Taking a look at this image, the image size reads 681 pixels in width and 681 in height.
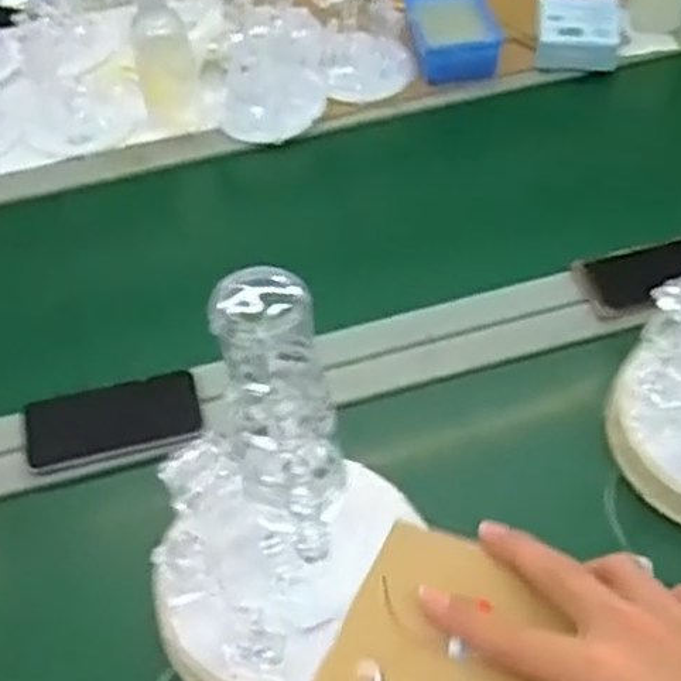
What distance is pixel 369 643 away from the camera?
39.2 centimetres

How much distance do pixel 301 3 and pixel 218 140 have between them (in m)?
0.245

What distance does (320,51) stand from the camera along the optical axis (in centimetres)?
119.5

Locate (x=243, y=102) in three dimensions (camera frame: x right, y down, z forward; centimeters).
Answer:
(-11.2, -27.7, 115.3)

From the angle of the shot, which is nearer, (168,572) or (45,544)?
(168,572)

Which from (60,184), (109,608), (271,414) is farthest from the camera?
(60,184)

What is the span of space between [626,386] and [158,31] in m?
0.605

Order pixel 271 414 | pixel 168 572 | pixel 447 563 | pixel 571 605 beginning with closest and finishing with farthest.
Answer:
pixel 571 605 → pixel 447 563 → pixel 271 414 → pixel 168 572

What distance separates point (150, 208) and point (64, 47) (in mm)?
227

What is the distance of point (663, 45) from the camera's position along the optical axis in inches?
49.18

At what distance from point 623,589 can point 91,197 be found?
2.928 ft

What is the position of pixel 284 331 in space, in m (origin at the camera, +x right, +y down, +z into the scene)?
(-0.031, -0.005, 0.539)

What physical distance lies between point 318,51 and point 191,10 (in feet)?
0.612

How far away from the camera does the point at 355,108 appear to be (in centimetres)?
117.0

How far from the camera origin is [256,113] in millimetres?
1135

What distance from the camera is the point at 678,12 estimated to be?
1.232m

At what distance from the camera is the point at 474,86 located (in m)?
1.192

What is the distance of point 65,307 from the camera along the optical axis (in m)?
1.161

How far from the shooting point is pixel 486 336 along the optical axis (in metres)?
0.933

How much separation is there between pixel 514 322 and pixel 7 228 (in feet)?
1.987

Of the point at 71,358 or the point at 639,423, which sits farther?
the point at 71,358

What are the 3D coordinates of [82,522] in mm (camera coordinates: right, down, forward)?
(-257, 181, 975)

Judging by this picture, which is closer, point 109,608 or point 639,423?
point 639,423
